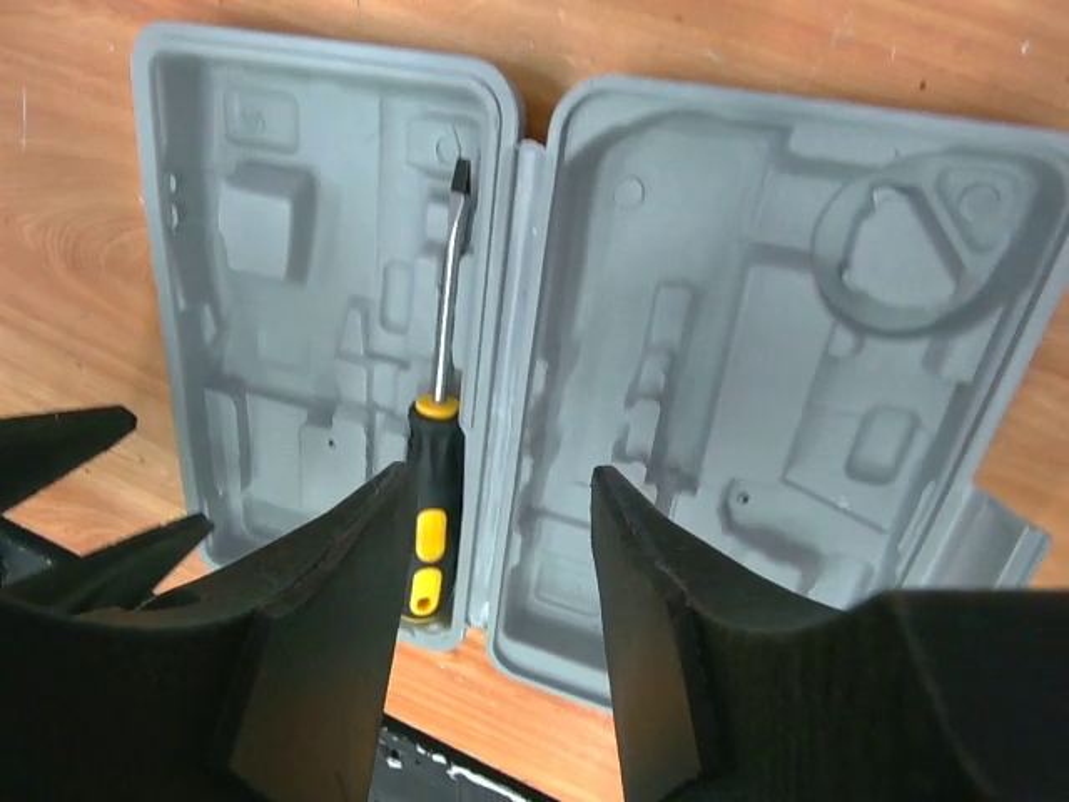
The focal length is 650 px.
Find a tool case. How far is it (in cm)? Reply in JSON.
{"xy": [770, 304], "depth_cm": 18.6}
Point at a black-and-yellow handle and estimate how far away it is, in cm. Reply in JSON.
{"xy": [436, 438], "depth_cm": 20.7}
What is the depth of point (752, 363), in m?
0.194
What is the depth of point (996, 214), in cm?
16.2
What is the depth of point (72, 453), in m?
0.227
